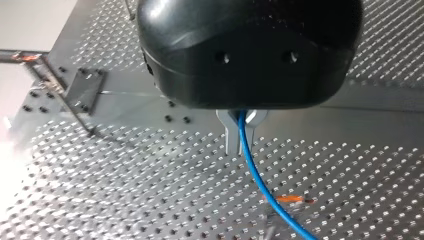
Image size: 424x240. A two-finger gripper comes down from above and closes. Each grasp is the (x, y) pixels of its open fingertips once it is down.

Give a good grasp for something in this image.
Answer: [[13, 76], [68, 71]]

